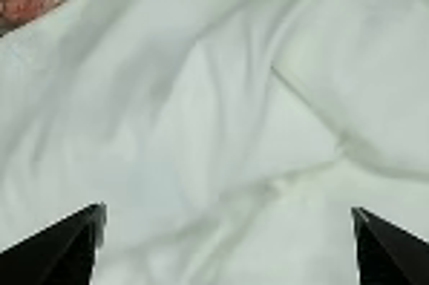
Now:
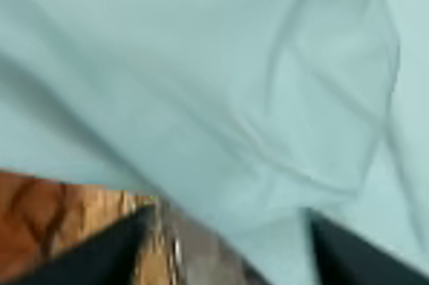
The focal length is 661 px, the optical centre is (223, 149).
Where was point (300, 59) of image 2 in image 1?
out of view
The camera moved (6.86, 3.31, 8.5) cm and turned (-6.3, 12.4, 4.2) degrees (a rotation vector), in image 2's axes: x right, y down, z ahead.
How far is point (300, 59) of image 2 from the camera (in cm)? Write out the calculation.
Match in image 1: out of view, so can't triangulate
Depth by eye ≈ 29.0 cm
